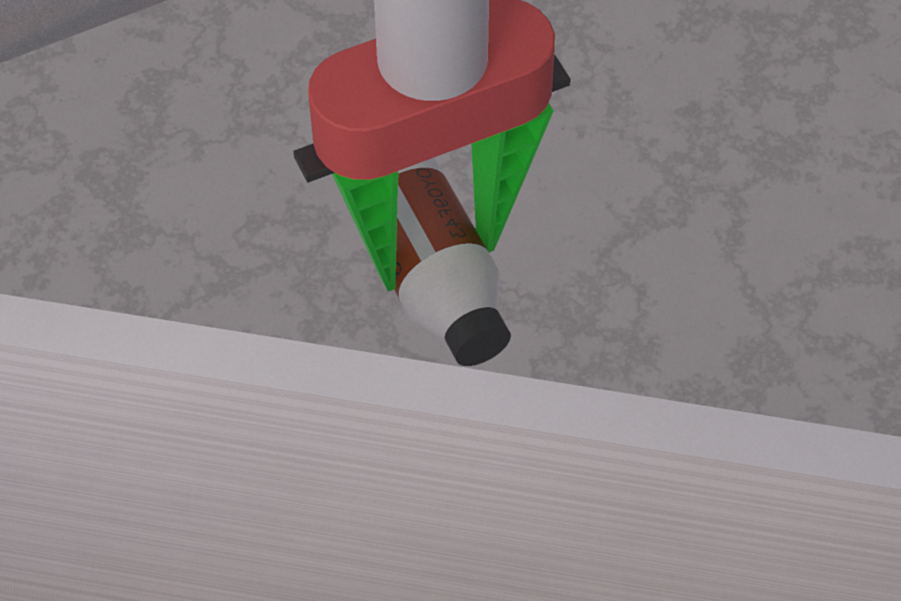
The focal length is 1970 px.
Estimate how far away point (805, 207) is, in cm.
203.7
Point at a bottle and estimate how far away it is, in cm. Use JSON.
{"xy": [446, 268], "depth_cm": 95.9}
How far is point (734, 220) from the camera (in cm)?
202.8
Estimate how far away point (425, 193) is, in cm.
98.3
